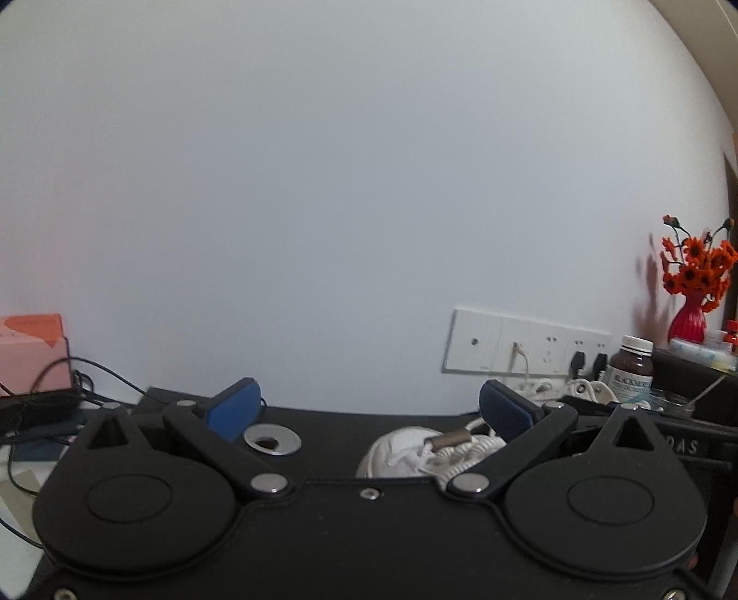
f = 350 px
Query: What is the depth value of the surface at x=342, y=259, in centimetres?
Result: 43.3 centimetres
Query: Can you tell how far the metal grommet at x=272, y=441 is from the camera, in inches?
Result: 12.6 inches
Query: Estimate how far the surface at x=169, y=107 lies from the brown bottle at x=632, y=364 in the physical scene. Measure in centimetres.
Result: 82.0 centimetres
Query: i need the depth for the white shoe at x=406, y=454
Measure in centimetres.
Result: 22.9 centimetres
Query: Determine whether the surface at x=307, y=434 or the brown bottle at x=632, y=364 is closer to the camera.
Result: The surface at x=307, y=434
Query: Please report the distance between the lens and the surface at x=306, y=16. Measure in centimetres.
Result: 37.2 centimetres
